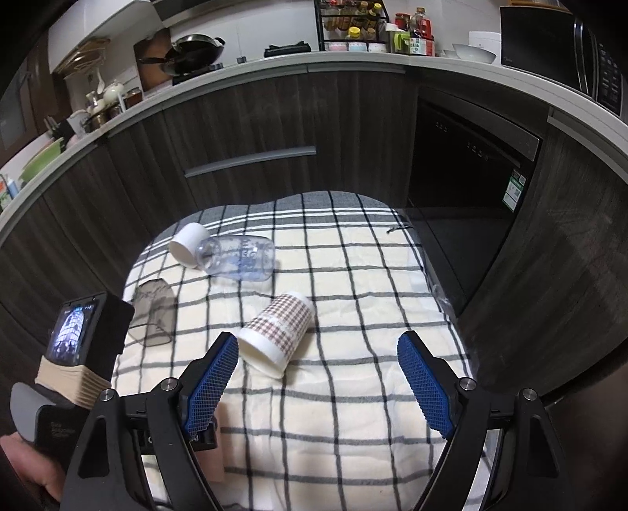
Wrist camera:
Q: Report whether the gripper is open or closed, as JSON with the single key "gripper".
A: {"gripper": "open"}
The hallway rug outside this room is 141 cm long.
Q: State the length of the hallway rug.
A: 141 cm
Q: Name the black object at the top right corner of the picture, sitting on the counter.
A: It is a microwave oven.
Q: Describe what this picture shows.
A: A gripper with blue-padded fingers reaches over a checked cloth in a kitchen, where cups and a clear bottle-like container lie in front of dark wood-grain cabinets.
Q: So how much further back is pixel (364, 194) than pixel (497, 293), then?
A: 58.8 centimeters
